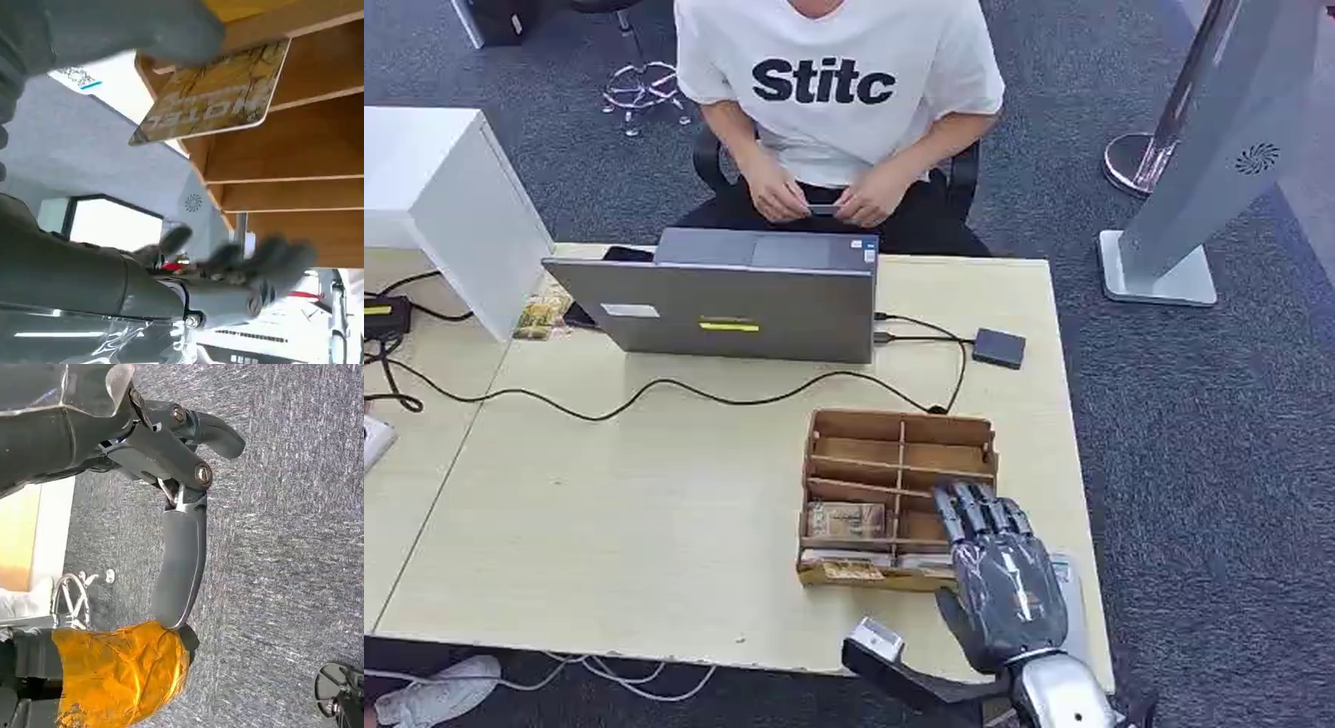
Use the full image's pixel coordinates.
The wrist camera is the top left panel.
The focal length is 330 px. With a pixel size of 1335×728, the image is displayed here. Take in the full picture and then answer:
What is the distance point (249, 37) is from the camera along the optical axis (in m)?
0.134

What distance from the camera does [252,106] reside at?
105 millimetres

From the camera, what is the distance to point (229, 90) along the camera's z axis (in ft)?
0.391

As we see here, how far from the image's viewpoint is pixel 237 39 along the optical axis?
137 millimetres

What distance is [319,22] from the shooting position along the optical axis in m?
0.114

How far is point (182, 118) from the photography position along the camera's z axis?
124 millimetres

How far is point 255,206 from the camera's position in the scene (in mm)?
221

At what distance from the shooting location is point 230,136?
0.220 meters
